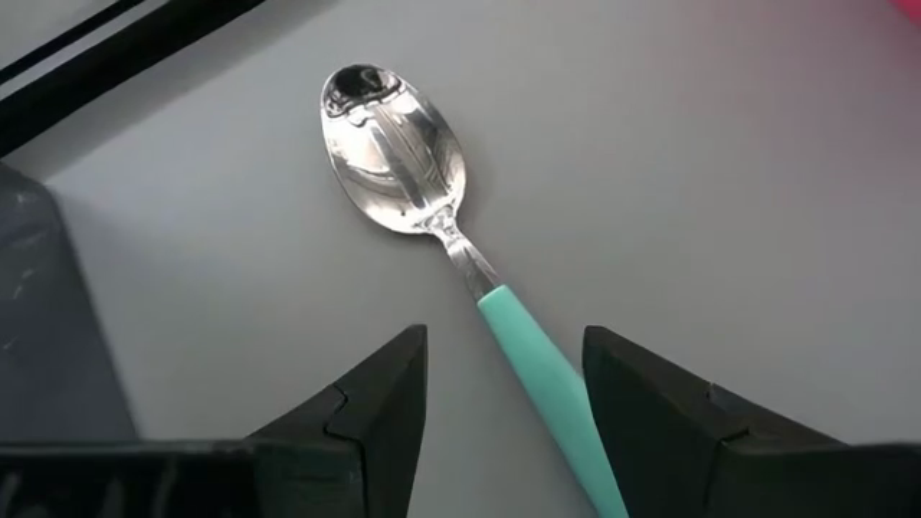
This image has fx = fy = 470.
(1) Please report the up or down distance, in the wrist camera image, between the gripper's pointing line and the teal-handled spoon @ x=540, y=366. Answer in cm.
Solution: down 1.2 cm
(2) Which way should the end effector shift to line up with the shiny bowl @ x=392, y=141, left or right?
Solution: left
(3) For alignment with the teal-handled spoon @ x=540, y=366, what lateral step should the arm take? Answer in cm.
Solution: right 1.0 cm
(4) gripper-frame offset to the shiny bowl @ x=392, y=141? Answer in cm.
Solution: left 3.2 cm / up 4.2 cm / forward 5.0 cm
